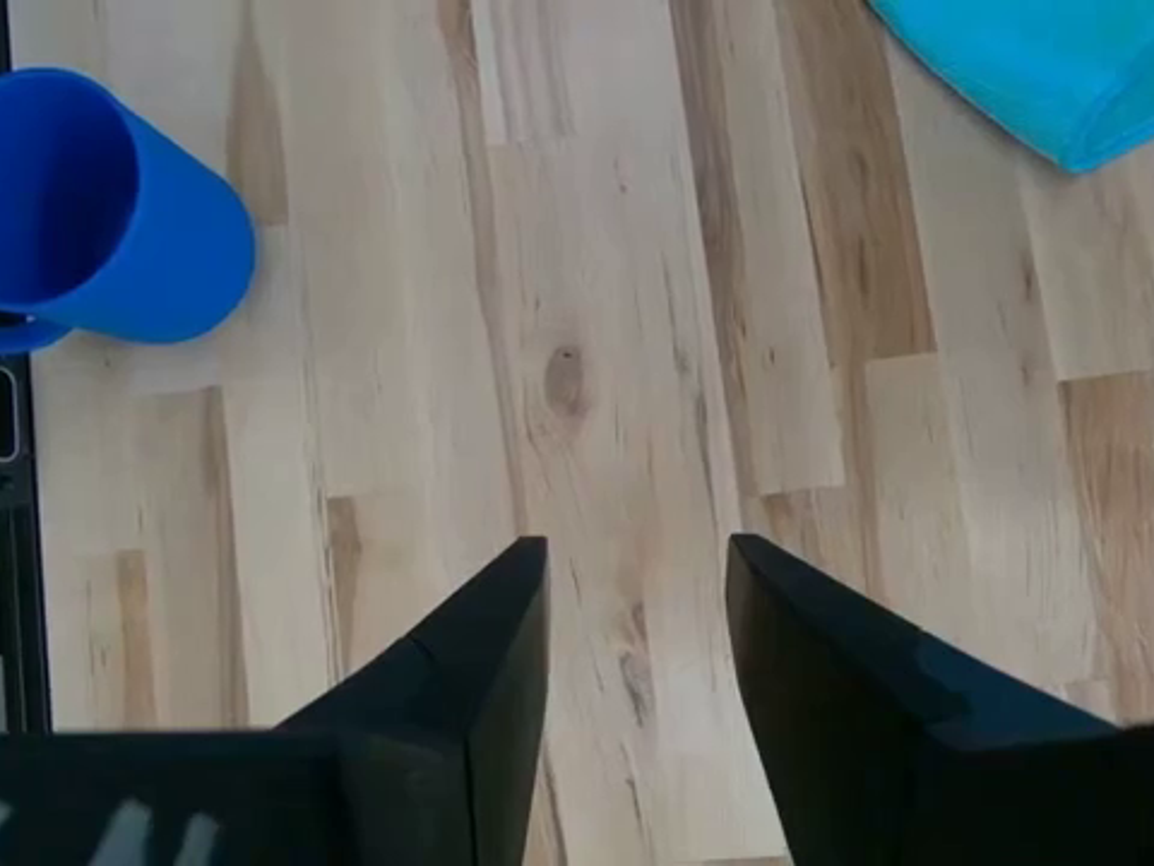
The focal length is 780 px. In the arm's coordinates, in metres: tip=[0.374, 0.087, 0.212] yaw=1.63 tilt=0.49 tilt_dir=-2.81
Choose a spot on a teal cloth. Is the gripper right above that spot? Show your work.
Teal cloth: pixel (1087, 75)
Spot straight below the gripper: (673, 539)
Offset right in the picture: about 0.167 m
Offset up in the picture: about 0.186 m
Picture right, in the arm's axes = (cos(yaw), sin(yaw)) = (cos(1.63), sin(1.63)) = (-0.059, 0.998)
Picture up, in the arm's axes = (-sin(yaw), cos(yaw)) = (-0.998, -0.059)
Move = offset right * picture right + offset up * picture up = 0.167 * (-0.059, 0.998) + 0.186 * (-0.998, -0.059) = (-0.195, 0.156) m
Goal = tip + move = (0.374, 0.087) + (-0.195, 0.156) = (0.179, 0.243) m
Length of the move = sqrt((-0.195)^2 + 0.156^2) = 0.250 m
Lined up (within 0.02 m)? 0.250 >= 0.02, so no
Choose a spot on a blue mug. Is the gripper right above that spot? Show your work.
Blue mug: pixel (90, 203)
Spot straight below the gripper: (673, 539)
Offset right in the picture: about -0.247 m
Offset up in the picture: about 0.142 m
Picture right, in the arm's axes = (cos(yaw), sin(yaw)) = (cos(1.63), sin(1.63)) = (-0.059, 0.998)
Picture up, in the arm's axes = (-sin(yaw), cos(yaw)) = (-0.998, -0.059)
Move = offset right * picture right + offset up * picture up = -0.247 * (-0.059, 0.998) + 0.142 * (-0.998, -0.059) = (-0.127, -0.255) m
Goal = tip + move = (0.374, 0.087) + (-0.127, -0.255) = (0.247, -0.168) m
Length of the move = sqrt((-0.127)^2 + (-0.255)^2) = 0.285 m
Lined up (within 0.02 m)? 0.285 >= 0.02, so no
